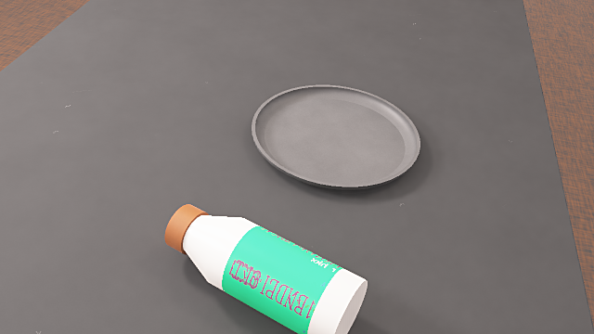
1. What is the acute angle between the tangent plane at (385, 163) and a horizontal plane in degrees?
approximately 0°
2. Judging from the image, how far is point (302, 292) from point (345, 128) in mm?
approximately 218 mm
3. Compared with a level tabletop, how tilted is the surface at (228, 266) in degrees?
approximately 56°
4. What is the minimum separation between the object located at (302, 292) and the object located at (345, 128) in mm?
approximately 77 mm
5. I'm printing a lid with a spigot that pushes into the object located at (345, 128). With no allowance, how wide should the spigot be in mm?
approximately 138 mm
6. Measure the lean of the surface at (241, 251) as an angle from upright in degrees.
approximately 63°
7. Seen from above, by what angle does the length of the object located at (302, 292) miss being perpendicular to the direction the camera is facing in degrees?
approximately 31°
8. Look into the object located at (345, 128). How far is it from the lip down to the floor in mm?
approximately 8 mm
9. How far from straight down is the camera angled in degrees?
approximately 50°
